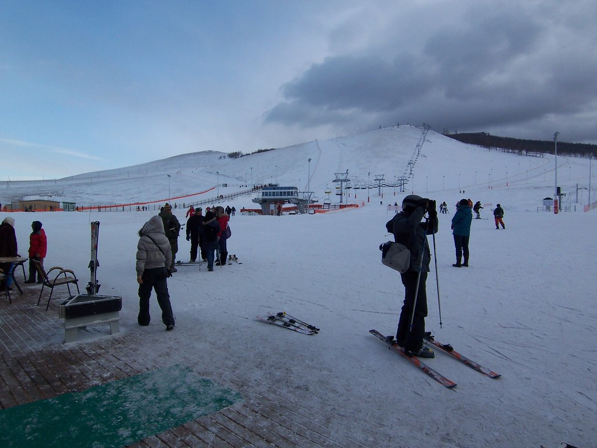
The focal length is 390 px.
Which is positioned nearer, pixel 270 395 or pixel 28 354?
pixel 270 395

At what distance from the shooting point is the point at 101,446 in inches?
109

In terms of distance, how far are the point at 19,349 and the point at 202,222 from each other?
5764 millimetres

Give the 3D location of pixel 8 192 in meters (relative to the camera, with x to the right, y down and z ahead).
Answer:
(-57.94, -6.23, 78.25)

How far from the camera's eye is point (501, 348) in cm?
450

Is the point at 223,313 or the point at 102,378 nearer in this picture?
the point at 102,378

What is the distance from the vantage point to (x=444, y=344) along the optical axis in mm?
4641

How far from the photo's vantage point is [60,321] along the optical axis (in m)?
5.62

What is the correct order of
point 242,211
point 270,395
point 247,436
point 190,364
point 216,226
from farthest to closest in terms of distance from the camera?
point 242,211, point 216,226, point 190,364, point 270,395, point 247,436

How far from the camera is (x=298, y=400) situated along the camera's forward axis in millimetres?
3357

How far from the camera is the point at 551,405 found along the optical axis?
3285 millimetres

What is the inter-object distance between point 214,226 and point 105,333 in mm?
4379

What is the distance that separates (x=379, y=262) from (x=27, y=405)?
8.43 m

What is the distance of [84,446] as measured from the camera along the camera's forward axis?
9.05 ft

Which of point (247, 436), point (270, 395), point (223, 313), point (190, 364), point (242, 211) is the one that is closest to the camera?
point (247, 436)

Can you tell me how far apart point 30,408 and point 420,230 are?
392cm

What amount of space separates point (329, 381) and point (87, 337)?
3.20 m

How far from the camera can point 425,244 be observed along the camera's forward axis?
13.9 ft

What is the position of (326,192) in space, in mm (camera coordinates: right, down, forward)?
(4313, -4758, 59750)

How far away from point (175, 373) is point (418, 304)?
260cm

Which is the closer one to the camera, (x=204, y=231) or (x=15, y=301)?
(x=15, y=301)

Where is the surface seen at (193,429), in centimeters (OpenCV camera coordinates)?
(-79, 155, 295)

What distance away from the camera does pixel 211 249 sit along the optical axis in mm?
9391
